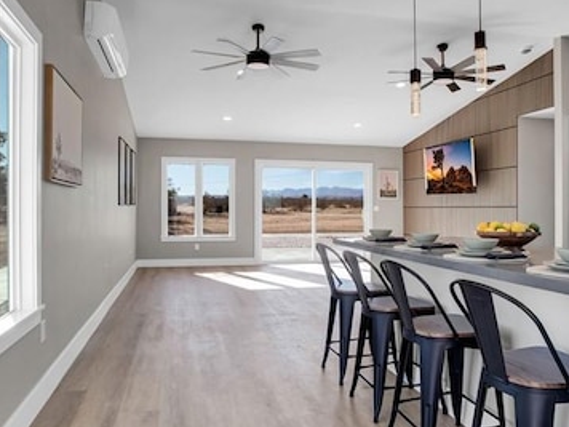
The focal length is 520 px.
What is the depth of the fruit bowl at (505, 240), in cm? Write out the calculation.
Opposite edges: (478, 236), (541, 236)
Actual size ≈ 32.3 cm
Size in the image = 541 - 478 = 63 px
Distance from the camera = focal length × actual size / size in the image = 520 × 32.3 / 63 = 266.6 cm
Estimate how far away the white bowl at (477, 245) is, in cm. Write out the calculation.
Opposite edges: (461, 243), (497, 245)
Actual size ≈ 17.0 cm
Size in the image = √((497 - 461)² + (245 - 243)²) = 36 px
Distance from the camera = focal length × actual size / size in the image = 520 × 17.0 / 36 = 245.6 cm
